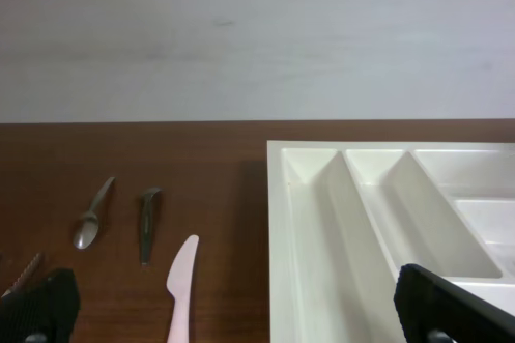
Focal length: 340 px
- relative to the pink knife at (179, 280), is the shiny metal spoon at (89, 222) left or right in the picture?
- left
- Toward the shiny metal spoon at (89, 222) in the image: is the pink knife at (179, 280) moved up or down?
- up
